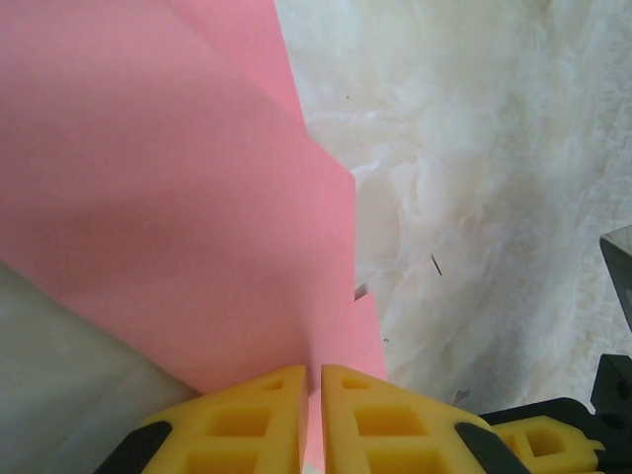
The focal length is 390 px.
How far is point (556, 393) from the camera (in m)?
0.232
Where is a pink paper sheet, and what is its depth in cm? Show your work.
Position in the image: (174, 207)
Edges: (192, 30), (192, 385)
Size in the image = 385 - 30 = 355 px
True size ≈ 6.5 cm
Depth = focal length · true size / size in the image = 390 · 6.5 / 355 = 7.1 cm
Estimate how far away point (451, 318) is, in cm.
13.7
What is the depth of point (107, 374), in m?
0.066
